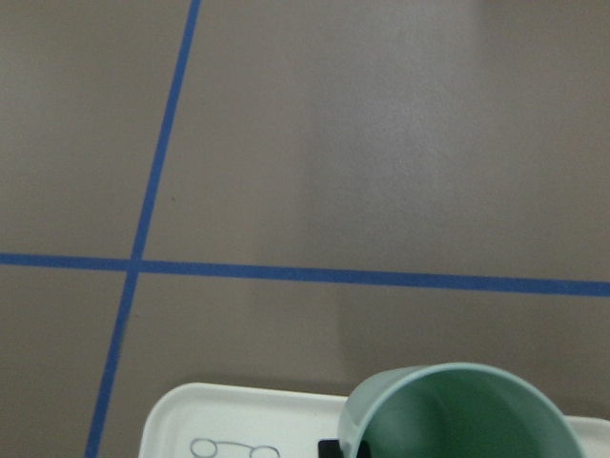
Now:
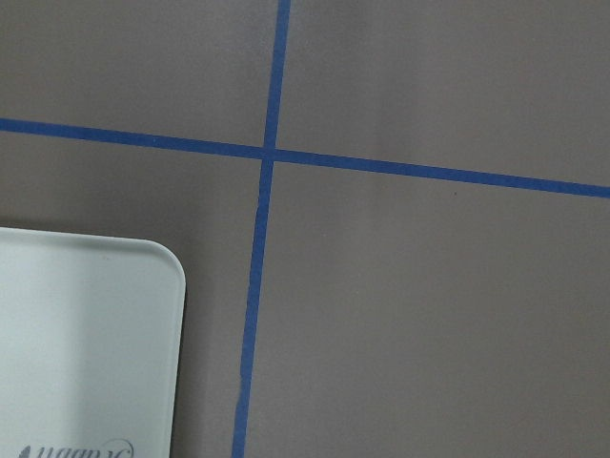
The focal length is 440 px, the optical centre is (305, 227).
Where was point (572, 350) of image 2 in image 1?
out of view
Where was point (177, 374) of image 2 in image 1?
out of view
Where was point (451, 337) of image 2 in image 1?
out of view
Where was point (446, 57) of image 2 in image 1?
out of view
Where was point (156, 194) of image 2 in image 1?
[601, 367]
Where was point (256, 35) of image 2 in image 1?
out of view
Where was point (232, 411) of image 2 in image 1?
out of view
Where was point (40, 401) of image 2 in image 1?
out of view
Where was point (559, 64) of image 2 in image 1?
out of view
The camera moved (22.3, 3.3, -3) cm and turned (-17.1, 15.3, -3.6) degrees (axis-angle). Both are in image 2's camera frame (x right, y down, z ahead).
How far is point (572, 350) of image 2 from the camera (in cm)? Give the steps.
In image 1: out of view, so can't triangulate
Depth: about 39.2 cm
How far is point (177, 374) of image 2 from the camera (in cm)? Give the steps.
In image 1: out of view, so can't triangulate
Depth: about 35.9 cm
